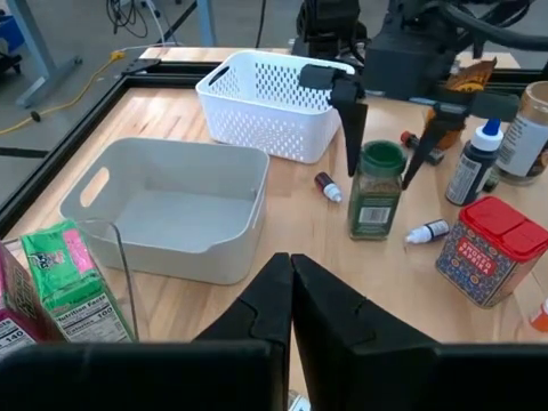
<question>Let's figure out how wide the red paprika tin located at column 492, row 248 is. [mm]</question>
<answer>73 mm</answer>
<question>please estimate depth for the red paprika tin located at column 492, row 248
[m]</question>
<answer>0.311 m</answer>
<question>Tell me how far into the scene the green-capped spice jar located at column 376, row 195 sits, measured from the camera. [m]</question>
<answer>0.361 m</answer>
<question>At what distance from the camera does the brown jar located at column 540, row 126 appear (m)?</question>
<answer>0.402 m</answer>
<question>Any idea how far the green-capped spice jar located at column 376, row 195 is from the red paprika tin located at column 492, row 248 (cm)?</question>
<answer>10.8 cm</answer>
